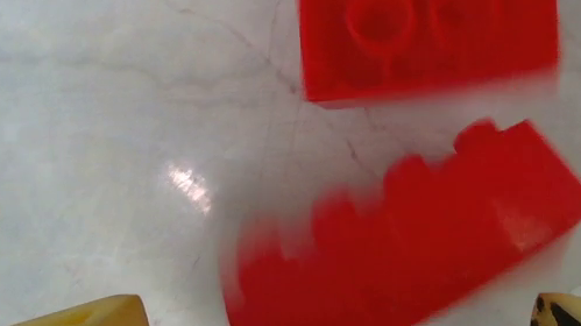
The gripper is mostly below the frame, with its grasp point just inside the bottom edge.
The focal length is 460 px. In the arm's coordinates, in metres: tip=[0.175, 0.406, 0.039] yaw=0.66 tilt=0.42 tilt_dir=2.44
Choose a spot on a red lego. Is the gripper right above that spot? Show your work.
Red lego: pixel (391, 257)
Where the gripper would land: (338, 318)
Gap right in the image ≈ 0.011 m
Gap up in the image ≈ 0.013 m
Image right, in the arm's axes = (cos(yaw), sin(yaw)) = (cos(0.66), sin(0.66)) = (0.790, 0.613)
Image up, in the arm's axes = (-sin(yaw), cos(yaw)) = (-0.613, 0.790)
Move = gap right × image right + gap up × image up = 0.011 × (0.790, 0.613) + 0.013 × (-0.613, 0.790) = (0.001, 0.017) m
Goal = tip + move = (0.175, 0.406) + (0.001, 0.017) = (0.176, 0.423) m
Distance to move = √(0.001² + 0.017²) = 0.017 m
Lined up (within 0.02 m)? 0.017 < 0.02, so yes
